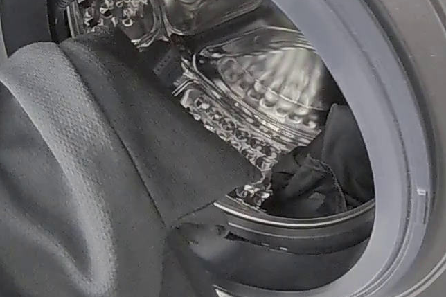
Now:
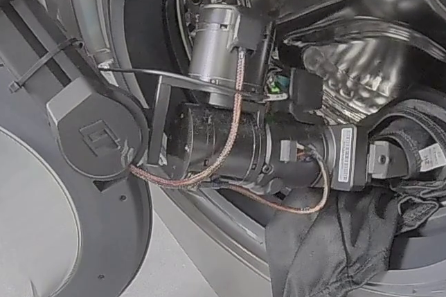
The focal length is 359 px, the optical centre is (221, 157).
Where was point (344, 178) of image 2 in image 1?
moved
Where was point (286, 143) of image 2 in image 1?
moved
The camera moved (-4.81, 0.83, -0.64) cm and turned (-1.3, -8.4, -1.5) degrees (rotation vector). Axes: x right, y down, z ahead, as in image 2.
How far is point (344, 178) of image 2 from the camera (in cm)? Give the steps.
Same point in image 1: it moved, so can't triangulate
Estimated depth ≈ 25.8 cm
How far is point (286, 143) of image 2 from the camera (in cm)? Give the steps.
Same point in image 1: it moved, so can't triangulate
Estimated depth ≈ 24.2 cm
